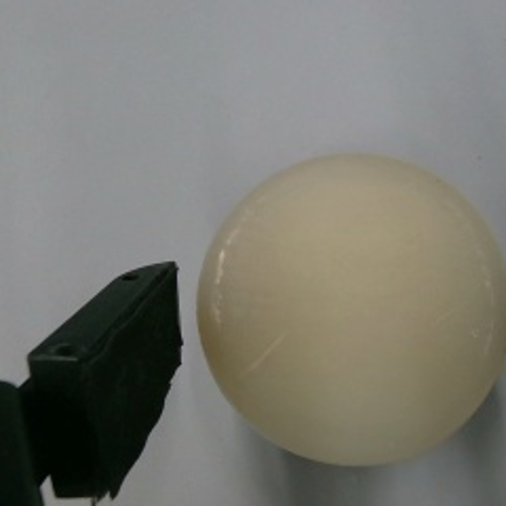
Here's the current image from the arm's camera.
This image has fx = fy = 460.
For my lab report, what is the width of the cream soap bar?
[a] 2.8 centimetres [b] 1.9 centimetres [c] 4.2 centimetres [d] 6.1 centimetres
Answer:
[d] 6.1 centimetres
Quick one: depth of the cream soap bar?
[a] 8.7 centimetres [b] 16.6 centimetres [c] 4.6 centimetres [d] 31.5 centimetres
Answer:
[a] 8.7 centimetres
